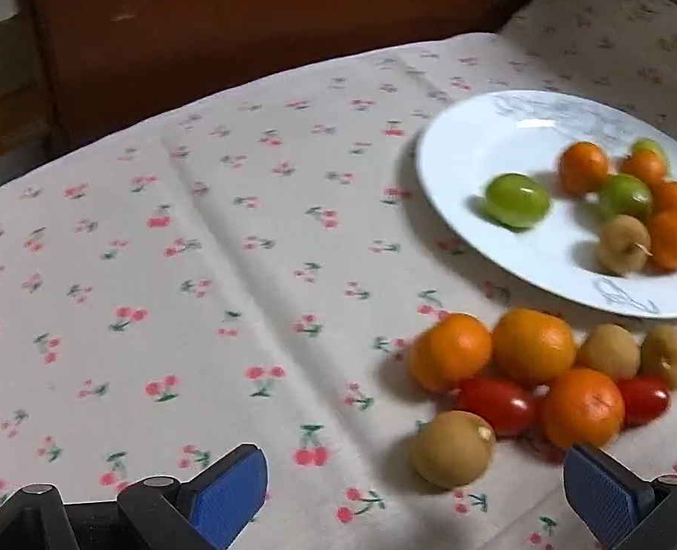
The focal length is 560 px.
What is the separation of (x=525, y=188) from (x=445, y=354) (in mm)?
109

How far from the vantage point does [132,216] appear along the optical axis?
0.289m

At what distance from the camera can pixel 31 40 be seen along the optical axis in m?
0.324

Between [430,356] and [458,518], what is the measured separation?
2.38 inches

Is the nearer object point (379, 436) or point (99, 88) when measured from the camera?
point (379, 436)

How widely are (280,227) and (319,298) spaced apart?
5.1 centimetres

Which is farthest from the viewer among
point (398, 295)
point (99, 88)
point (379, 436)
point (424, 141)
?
point (99, 88)

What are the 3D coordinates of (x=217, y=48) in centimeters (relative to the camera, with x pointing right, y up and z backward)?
(-9.4, 17.0, -39.0)

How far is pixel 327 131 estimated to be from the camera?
34.1cm

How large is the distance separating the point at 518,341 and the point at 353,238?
0.343 ft

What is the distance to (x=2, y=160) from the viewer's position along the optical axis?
1.585 ft

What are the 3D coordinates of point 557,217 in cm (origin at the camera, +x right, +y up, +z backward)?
(11.7, 3.2, -28.3)

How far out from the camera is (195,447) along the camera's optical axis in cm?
20.0

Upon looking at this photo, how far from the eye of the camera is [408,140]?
337 millimetres

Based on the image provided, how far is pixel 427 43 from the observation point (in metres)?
0.428

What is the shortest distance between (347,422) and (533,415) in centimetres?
7.0

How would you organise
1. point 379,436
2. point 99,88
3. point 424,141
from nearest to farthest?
point 379,436
point 424,141
point 99,88

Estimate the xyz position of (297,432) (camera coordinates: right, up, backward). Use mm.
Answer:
(-16, -59, -204)

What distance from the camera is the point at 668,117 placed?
0.366m

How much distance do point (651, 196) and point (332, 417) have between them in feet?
0.671

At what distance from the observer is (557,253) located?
0.263 meters

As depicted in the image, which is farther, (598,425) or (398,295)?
(398,295)

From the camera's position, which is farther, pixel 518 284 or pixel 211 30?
pixel 211 30
